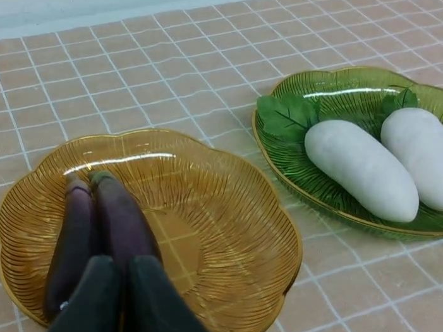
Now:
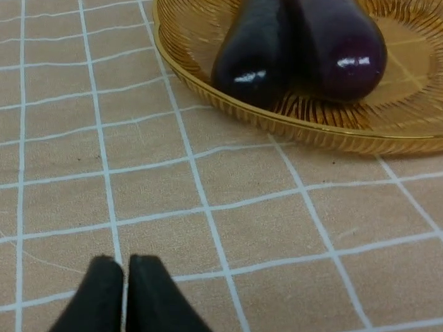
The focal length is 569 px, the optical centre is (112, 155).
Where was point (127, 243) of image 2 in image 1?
out of view
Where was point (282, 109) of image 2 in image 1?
hidden
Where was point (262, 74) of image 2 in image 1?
hidden
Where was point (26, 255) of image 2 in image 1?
out of view
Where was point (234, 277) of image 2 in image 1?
out of view
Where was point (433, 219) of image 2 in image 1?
out of view
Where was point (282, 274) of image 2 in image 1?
out of view
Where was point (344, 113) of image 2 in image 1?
hidden
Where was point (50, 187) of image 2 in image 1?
out of view
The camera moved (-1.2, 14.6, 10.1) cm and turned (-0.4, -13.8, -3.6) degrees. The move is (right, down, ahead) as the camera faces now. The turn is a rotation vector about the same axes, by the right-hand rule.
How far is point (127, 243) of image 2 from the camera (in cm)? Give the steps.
In image 1: out of view, so can't triangulate
Estimated depth ~ 27.2 cm
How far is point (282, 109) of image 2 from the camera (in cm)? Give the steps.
In image 1: hidden, so can't triangulate
Estimated depth ~ 32.1 cm
